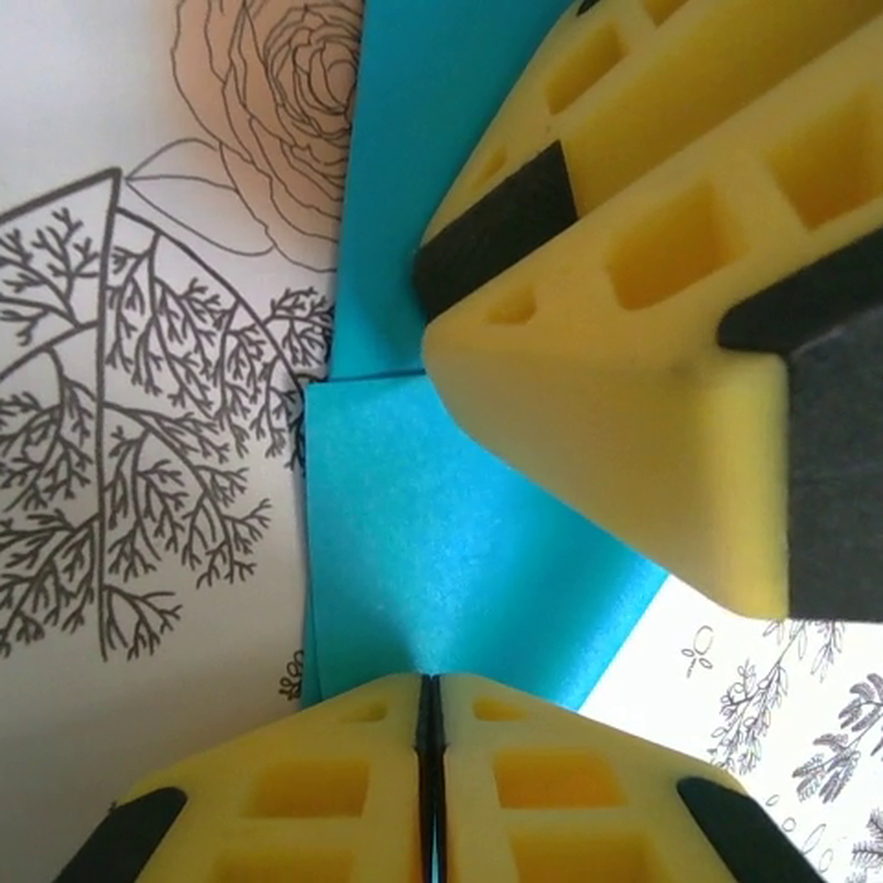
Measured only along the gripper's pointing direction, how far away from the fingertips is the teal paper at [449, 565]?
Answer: 0.9 centimetres
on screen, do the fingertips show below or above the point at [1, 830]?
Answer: above
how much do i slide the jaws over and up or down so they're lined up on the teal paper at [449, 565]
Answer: 0.3 centimetres right, then 1.6 centimetres up
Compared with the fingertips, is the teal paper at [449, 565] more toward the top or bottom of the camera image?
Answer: top
